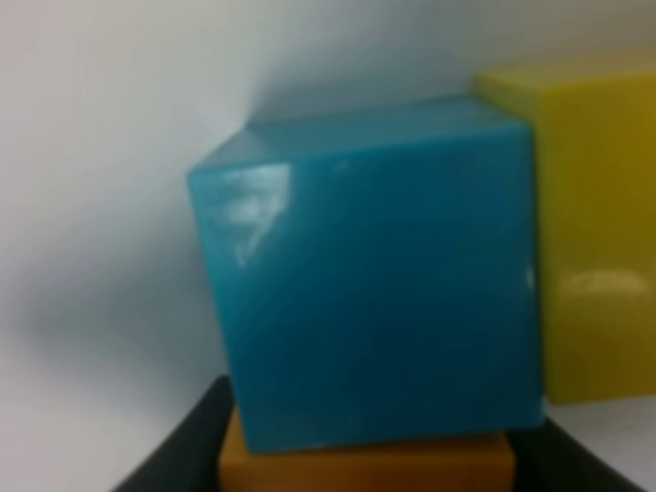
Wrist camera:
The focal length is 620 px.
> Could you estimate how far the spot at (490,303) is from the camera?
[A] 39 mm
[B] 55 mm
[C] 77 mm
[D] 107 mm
C
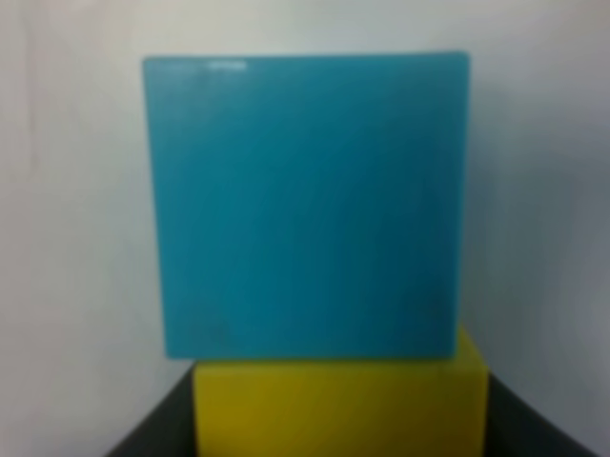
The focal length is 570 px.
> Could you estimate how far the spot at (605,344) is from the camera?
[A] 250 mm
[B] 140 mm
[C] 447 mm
B
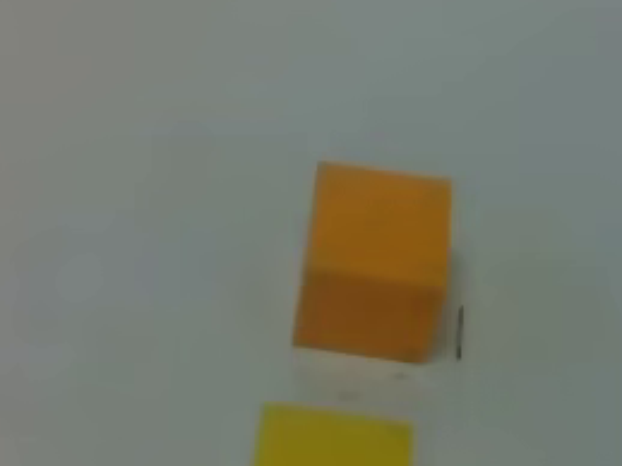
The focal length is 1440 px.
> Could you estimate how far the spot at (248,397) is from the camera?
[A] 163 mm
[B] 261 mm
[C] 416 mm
C
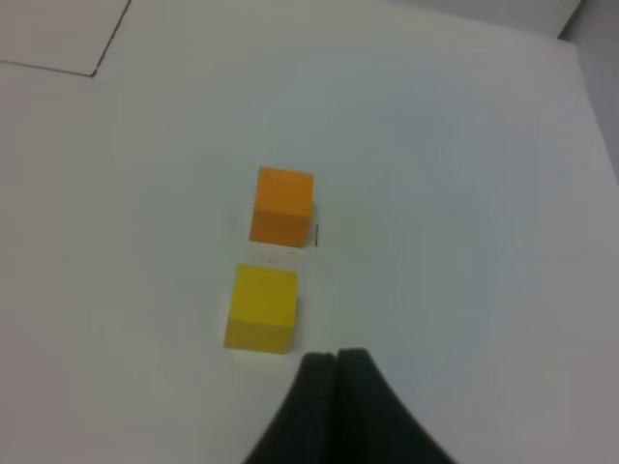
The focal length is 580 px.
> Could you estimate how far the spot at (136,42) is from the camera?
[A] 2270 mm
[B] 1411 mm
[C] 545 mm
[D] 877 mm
C
